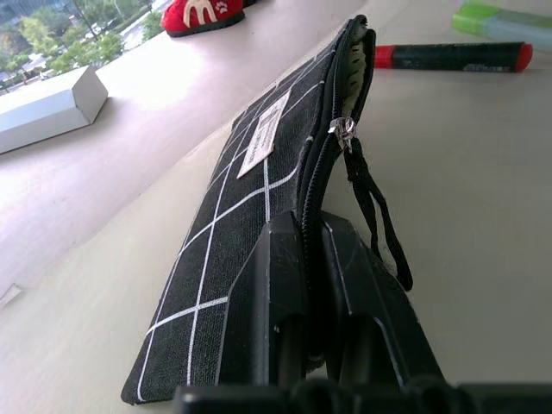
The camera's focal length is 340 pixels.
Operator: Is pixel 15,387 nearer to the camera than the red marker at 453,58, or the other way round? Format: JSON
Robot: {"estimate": "pixel 15,387"}
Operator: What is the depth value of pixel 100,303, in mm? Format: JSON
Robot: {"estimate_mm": 190}
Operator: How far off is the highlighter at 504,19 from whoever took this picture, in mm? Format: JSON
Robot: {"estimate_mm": 257}
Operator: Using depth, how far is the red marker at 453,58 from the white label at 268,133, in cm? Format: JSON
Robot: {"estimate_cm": 17.2}
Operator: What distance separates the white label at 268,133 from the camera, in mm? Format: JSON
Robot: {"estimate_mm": 153}
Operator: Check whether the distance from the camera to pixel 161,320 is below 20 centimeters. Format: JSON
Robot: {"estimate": true}
